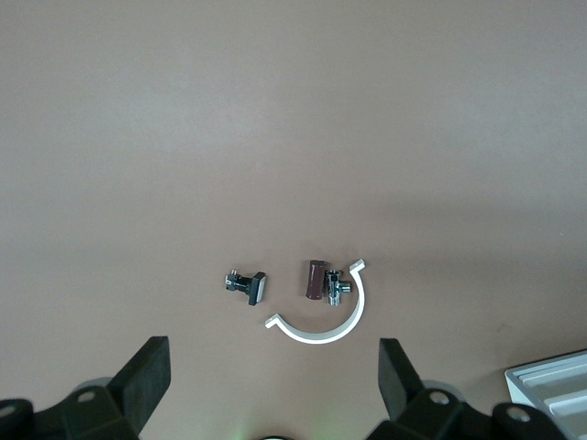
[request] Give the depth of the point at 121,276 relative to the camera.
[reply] 24.7 in.
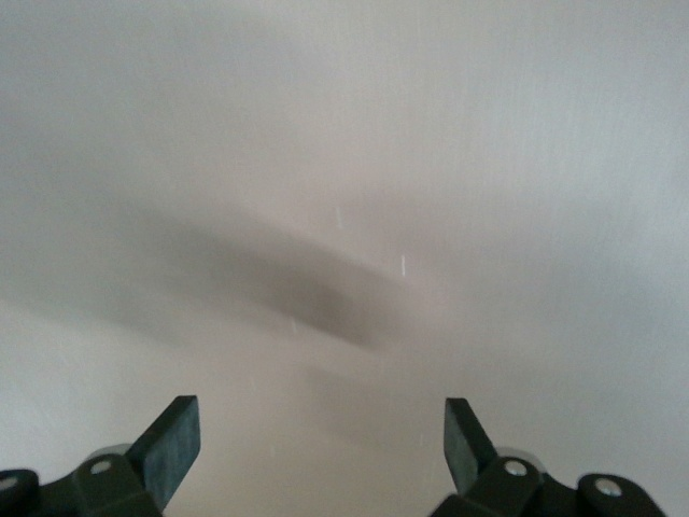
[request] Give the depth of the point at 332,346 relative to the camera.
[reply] 7.9 in.
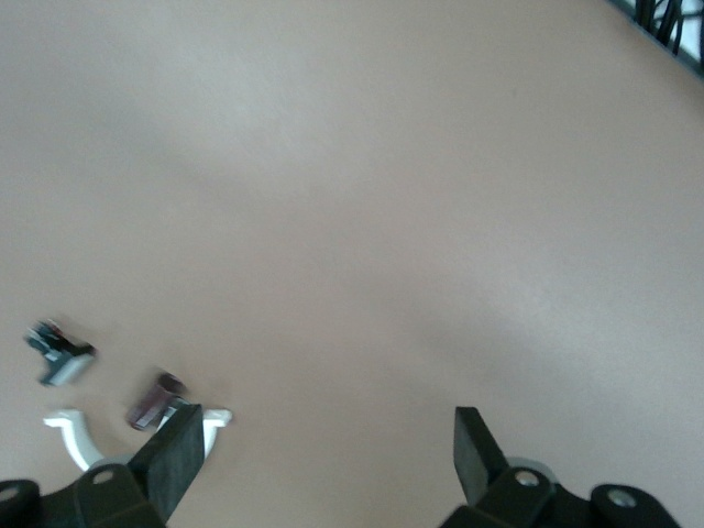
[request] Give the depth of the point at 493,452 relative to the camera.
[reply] 4.7 in.
